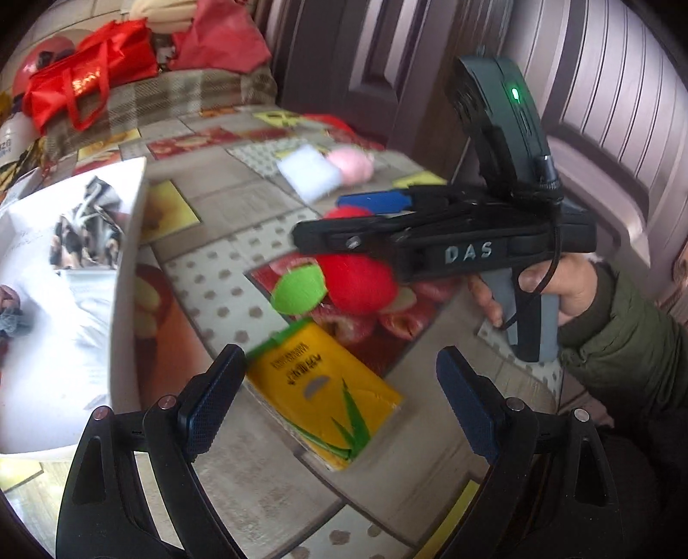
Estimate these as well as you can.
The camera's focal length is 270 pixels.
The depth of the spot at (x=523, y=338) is 158 millimetres.
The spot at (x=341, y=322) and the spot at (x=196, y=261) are 123 millimetres apart.
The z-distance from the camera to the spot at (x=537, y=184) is 93 millimetres.
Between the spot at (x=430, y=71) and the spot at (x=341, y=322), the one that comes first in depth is the spot at (x=341, y=322).
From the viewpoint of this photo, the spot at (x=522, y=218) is 98 millimetres away.
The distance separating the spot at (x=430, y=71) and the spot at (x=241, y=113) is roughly 511 millimetres.
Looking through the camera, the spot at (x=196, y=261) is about 188 millimetres away.
